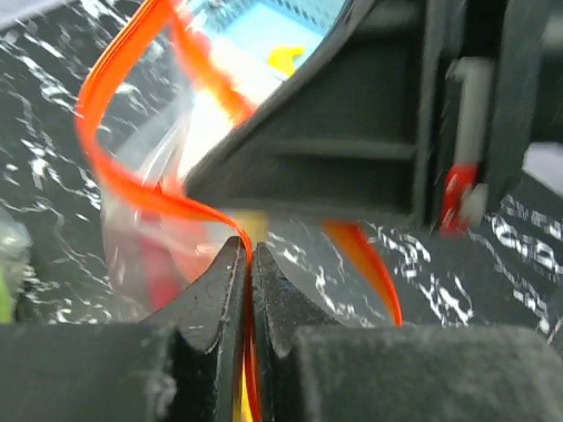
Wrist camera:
Determine whether pixel x=427, y=245 is positioned at a distance of less than 0.2 m from the camera.
1: No
2: Yes
1
How much distance separates the camera from pixel x=224, y=1?
1: 0.55 m
2: 0.95 m
1
Looking at this photo, what's the depth of pixel x=25, y=13?
1: 1.08 m
2: 0.26 m
3: 2.19 m
4: 0.53 m
4
Find the distance between pixel x=351, y=183 and the camera.
1: 0.21 m
2: 0.31 m
3: 0.14 m
3
Between pixel x=193, y=203 and pixel x=82, y=329, what's closest to the camera?
1: pixel x=193, y=203
2: pixel x=82, y=329
2
Distance from camera to pixel x=72, y=82: does it exceed 0.3 m?
1: No
2: Yes
2
Between pixel x=224, y=1 and pixel x=427, y=245, how far is it?
1: 0.26 m
2: 0.39 m
3: 0.58 m
2
From pixel x=25, y=13, how far is pixel x=351, y=183?
1: 0.28 m
2: 0.59 m
2
